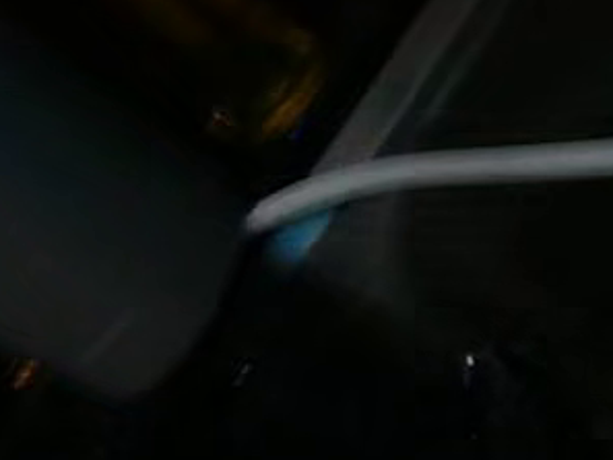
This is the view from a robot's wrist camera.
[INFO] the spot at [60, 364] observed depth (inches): 13.2
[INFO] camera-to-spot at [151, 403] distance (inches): 14.4
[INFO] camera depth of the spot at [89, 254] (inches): 12.7
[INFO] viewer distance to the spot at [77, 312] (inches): 12.8
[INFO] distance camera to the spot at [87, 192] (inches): 12.8
